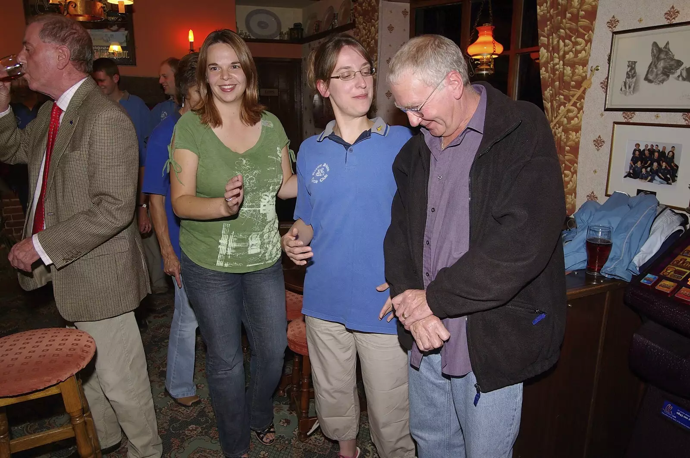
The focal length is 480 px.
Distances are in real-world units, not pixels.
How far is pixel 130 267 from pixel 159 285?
2.55 meters

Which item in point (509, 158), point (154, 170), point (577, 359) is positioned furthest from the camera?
point (154, 170)

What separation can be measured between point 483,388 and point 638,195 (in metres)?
1.35

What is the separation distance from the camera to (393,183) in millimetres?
1715

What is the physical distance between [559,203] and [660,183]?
60.8 inches

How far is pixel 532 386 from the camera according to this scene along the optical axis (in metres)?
1.83

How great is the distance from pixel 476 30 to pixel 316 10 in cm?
397

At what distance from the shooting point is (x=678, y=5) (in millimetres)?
2246

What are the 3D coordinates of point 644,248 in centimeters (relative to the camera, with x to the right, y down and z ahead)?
(121, 8, 195)

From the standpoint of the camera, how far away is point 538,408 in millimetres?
1872

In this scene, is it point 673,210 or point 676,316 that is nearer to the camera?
point 676,316

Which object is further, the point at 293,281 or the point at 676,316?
the point at 293,281

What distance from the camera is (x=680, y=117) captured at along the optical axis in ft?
7.52

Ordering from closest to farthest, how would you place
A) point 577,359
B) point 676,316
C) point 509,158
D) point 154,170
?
point 509,158
point 676,316
point 577,359
point 154,170

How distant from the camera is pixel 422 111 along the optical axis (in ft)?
4.43

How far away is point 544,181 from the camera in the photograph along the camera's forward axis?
3.98ft

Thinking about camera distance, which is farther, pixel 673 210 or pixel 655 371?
pixel 673 210

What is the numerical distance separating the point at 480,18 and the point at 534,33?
66 centimetres

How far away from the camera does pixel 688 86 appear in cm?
224

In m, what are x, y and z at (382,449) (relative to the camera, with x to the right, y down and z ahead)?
(0.15, 0.86, 1.88)

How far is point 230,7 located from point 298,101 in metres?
2.21

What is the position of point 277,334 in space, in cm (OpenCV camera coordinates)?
(-28, 44, 201)

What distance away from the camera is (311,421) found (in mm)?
2346
